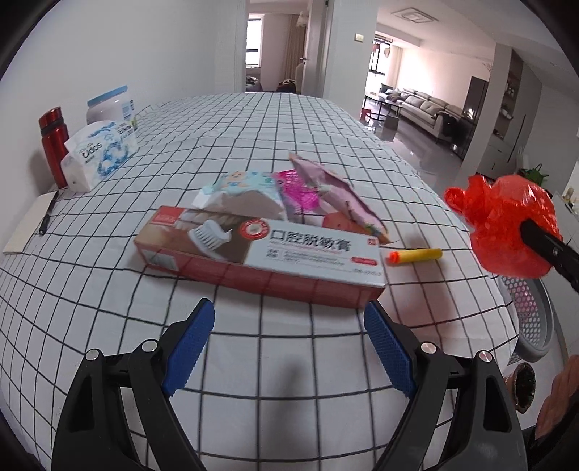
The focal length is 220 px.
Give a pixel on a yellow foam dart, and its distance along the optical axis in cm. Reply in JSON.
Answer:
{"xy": [416, 254], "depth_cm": 20.9}

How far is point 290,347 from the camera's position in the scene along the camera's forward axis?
148 mm

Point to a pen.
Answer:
(49, 214)

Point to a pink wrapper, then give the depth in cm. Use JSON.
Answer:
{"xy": [325, 192], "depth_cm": 20.4}

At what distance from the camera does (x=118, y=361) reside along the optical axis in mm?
57

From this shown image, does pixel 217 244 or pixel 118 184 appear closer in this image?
pixel 217 244

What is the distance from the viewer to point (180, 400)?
11.0 centimetres

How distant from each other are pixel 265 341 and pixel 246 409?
53mm

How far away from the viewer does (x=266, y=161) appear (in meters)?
0.339

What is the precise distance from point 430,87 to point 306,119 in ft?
19.113

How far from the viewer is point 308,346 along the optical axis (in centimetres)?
15.0

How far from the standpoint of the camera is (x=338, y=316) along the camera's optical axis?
16.8 centimetres

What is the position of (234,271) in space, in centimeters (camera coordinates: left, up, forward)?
(4.1, -2.2, 16.1)

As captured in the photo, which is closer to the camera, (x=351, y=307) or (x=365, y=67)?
(x=351, y=307)

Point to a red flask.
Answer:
(54, 145)

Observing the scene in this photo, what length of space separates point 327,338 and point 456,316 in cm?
14.0

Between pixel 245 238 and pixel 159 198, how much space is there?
0.575 ft

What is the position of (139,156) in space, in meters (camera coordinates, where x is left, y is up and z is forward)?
(0.311, 0.177, 0.357)

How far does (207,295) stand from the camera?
6.77 inches

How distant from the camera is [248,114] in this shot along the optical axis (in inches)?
21.73

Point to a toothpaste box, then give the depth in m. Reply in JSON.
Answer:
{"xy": [260, 250], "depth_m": 0.163}

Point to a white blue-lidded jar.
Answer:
(108, 105)
